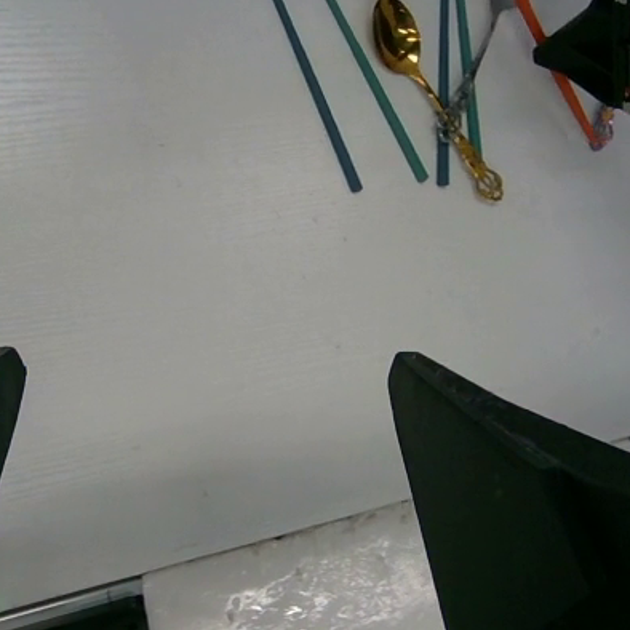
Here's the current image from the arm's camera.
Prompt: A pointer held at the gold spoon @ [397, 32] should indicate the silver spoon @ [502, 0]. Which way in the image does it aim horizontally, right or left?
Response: right

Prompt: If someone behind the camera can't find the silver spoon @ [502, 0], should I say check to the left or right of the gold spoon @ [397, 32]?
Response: right

